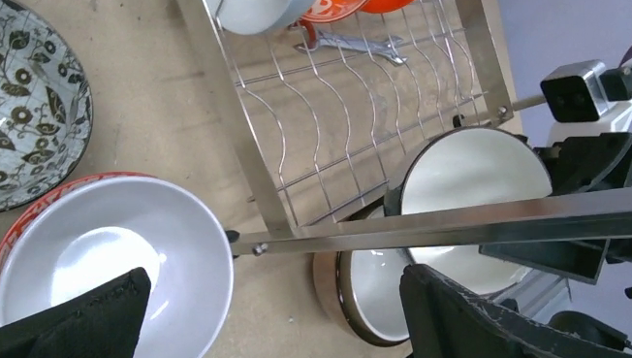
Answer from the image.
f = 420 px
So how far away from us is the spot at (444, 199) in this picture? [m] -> Its depth is about 0.284 m.
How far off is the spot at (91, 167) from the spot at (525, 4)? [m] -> ~0.704 m
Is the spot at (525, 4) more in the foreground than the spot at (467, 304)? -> no
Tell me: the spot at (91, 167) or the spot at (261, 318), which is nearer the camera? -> The spot at (91, 167) is nearer.
